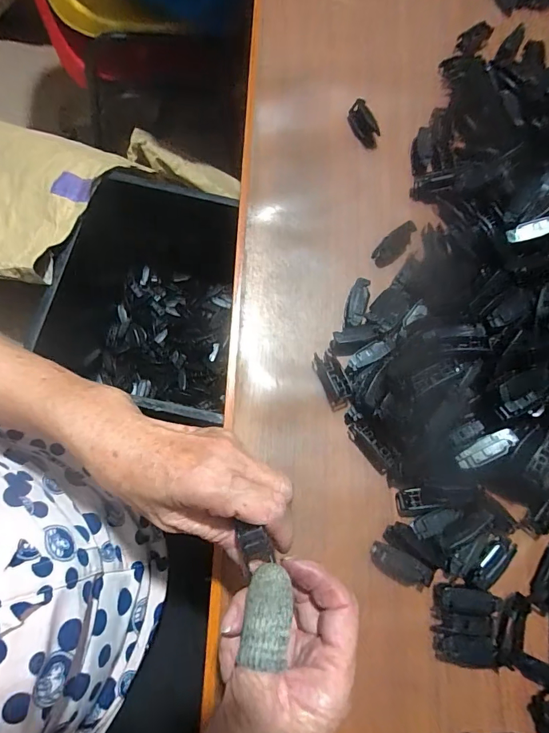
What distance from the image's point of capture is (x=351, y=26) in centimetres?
52.5

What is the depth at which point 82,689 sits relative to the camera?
291 mm

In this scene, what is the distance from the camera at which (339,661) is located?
0.625ft

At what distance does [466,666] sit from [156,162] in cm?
96.3

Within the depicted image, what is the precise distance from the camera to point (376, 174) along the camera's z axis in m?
0.44

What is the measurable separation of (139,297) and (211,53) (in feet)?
1.68

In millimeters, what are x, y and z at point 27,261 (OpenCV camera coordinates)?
(-414, -174, 655)

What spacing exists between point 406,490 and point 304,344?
0.16 meters

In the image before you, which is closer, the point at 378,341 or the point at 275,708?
the point at 275,708

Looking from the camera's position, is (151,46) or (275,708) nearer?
(275,708)

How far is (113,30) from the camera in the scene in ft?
2.32

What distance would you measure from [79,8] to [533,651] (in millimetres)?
1060

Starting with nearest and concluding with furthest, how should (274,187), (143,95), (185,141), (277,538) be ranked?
(277,538) < (274,187) < (143,95) < (185,141)

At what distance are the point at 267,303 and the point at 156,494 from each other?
22.3 cm

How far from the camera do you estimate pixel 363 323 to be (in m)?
0.37

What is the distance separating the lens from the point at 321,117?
0.46 m

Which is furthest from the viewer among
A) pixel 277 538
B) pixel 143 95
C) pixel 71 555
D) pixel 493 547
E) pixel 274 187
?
pixel 143 95

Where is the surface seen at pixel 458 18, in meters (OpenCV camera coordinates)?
(0.234, -0.443, 0.526)

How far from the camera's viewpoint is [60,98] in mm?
1297

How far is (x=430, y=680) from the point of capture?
308mm

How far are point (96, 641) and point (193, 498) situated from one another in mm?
204

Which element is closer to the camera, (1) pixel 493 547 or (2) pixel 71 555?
(2) pixel 71 555

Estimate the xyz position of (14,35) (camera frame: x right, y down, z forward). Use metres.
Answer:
(-0.766, -0.969, 1.178)
